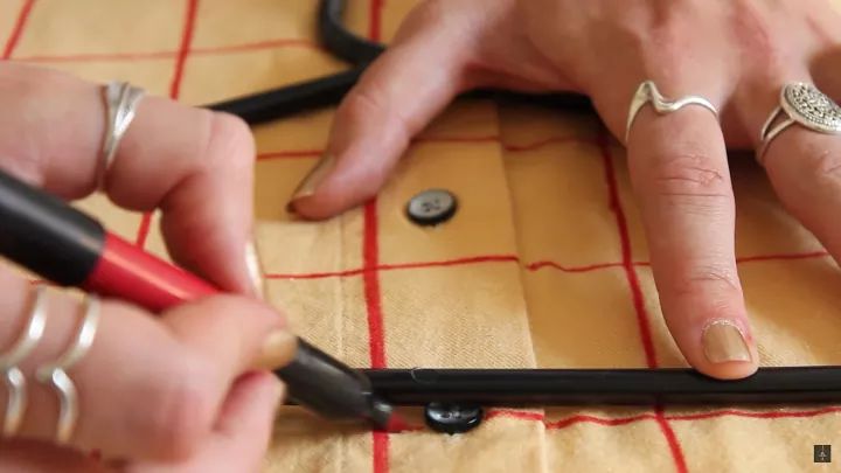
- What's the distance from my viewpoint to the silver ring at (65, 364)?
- about 20.5 cm
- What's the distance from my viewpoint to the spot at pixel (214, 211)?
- about 25.7 cm
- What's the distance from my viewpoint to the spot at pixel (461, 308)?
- about 29.4 cm
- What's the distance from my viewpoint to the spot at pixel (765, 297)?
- about 29.4 cm
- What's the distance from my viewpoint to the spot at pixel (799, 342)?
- about 28.4 cm
